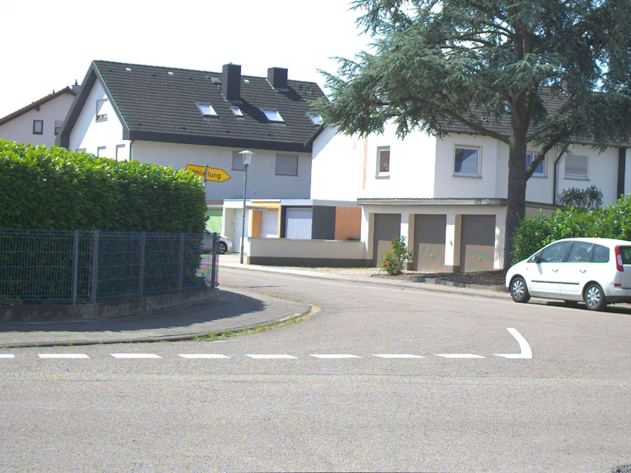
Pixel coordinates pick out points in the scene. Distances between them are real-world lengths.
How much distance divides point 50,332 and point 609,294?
1538 centimetres

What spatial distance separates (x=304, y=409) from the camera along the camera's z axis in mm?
10263

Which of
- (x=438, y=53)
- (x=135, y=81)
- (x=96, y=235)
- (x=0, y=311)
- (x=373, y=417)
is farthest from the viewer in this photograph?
(x=135, y=81)

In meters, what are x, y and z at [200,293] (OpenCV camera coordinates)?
(-2.04, 1.02, 24.18)

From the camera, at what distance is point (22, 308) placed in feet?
60.9

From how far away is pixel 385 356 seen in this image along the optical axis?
50.2 ft

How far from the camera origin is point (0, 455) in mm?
7950

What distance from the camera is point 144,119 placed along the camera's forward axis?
247ft

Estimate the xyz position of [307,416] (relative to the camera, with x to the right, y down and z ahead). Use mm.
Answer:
(-58, 1299, 9813)

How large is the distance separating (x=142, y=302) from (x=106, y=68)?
199 feet

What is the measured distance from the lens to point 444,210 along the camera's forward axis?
162ft

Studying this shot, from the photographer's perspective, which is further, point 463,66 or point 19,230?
point 463,66

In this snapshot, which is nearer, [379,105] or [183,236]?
[183,236]

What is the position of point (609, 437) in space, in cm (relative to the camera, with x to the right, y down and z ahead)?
(207, 141, 950)

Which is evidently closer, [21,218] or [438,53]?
[21,218]

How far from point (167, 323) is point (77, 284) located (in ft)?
4.76

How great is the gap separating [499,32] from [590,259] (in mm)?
11888

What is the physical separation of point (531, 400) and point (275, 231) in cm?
5089

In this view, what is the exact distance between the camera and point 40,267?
753 inches

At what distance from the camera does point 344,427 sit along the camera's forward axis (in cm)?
940

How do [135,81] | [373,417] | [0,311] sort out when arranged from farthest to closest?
[135,81]
[0,311]
[373,417]

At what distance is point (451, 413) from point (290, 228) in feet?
165

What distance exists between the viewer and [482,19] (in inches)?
1566
